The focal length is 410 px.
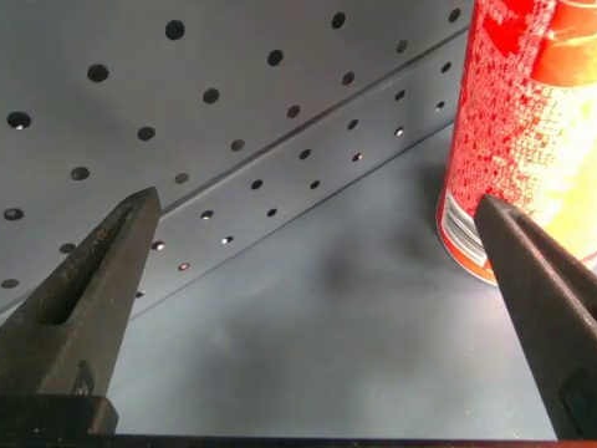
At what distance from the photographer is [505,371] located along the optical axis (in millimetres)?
160

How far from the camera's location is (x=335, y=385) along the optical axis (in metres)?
0.168

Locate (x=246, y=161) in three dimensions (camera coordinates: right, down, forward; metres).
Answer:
(-0.021, -0.025, 0.164)

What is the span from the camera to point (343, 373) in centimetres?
16.9

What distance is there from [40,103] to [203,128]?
0.166ft

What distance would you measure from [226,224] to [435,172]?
0.108m

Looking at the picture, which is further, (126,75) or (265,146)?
(265,146)

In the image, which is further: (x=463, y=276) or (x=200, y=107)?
(x=463, y=276)

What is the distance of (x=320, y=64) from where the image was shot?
0.148 m

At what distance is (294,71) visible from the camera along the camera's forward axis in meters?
0.145

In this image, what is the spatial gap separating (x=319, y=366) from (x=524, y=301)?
9.5 cm

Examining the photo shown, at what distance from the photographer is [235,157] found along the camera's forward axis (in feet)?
0.524

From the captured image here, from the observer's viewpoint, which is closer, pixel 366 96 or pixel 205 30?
pixel 205 30

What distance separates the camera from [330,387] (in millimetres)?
168

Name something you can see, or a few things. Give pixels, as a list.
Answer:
- red can (559, 126)

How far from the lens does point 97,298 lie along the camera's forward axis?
0.084m

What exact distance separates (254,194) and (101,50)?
8.6 cm

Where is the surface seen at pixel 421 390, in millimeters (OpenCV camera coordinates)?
(49, 66, 162)
